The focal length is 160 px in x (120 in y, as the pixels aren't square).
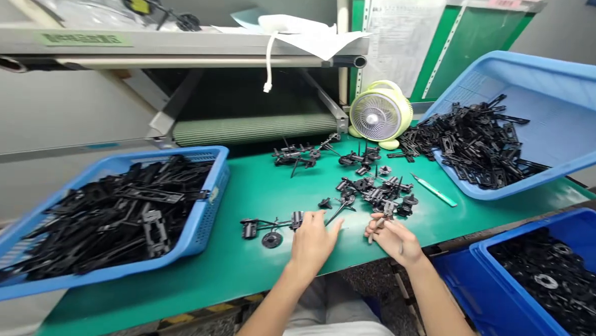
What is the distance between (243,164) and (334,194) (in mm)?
331

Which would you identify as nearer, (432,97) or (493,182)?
(493,182)

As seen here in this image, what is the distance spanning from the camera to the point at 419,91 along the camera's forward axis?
20.26 inches

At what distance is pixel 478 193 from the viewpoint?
0.292 metres

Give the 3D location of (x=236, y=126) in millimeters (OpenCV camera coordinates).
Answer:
(-159, -153, 555)

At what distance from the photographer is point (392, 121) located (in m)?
0.446

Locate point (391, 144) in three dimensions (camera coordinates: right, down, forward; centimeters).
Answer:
(32.3, -11.5, 51.8)

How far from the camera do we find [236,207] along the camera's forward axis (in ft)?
1.502

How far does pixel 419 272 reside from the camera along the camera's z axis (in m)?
0.229

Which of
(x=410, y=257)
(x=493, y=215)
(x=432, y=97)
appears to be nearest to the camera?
(x=410, y=257)

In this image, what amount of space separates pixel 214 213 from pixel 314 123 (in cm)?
39.3

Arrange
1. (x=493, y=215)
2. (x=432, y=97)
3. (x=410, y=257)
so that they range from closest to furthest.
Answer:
(x=410, y=257) < (x=493, y=215) < (x=432, y=97)

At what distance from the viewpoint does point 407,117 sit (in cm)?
42.1

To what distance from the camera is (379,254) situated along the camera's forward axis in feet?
0.959

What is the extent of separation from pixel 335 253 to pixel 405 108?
1.702ft

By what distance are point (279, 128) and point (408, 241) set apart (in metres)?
0.498

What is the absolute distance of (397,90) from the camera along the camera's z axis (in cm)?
38.7

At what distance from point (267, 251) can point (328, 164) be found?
12.84 inches

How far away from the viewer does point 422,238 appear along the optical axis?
30.6 cm

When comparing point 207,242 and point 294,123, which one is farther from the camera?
point 294,123

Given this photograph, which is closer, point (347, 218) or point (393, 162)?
point (347, 218)

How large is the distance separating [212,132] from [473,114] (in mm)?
826

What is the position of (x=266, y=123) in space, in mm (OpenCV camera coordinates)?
(-83, -171, 544)
